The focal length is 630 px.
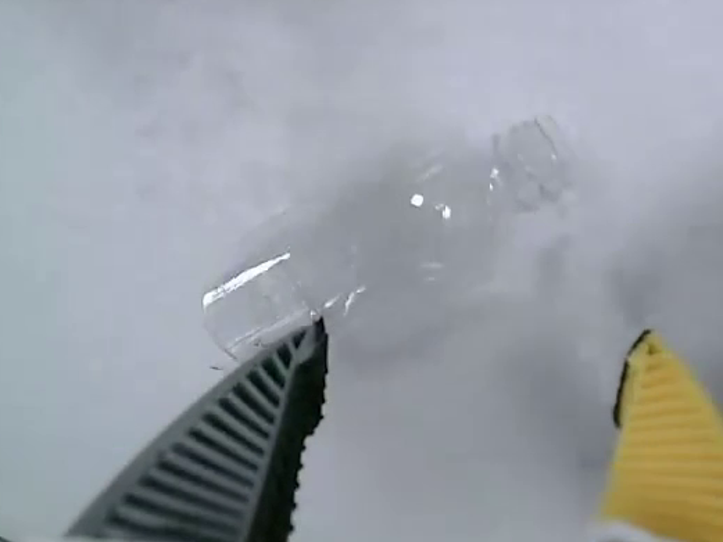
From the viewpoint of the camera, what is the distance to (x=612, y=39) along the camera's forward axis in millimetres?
142

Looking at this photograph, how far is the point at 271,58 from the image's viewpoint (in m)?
0.185

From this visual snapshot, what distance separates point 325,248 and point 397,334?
1.54 inches

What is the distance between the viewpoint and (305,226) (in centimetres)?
21.2

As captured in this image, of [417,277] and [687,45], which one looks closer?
[687,45]

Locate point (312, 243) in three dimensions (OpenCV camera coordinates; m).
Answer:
(-0.017, -0.010, 0.215)

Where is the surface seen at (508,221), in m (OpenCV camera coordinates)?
(0.042, -0.014, 0.177)

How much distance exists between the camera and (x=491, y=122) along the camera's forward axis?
6.46 inches

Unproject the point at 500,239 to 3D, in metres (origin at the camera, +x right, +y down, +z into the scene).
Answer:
(0.040, -0.009, 0.181)

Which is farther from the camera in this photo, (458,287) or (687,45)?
(458,287)

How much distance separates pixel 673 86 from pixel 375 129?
0.079 meters

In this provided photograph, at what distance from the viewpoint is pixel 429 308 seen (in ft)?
0.676

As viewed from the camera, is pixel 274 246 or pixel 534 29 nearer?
pixel 534 29

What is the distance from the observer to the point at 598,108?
151mm

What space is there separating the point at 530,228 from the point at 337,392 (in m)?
0.111

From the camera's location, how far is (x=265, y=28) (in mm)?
180

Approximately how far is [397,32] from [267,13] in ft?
0.133

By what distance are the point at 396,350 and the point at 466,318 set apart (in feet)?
0.108

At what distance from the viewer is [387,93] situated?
173 mm

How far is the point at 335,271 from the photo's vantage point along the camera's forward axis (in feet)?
0.709

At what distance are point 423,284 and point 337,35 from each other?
81 millimetres
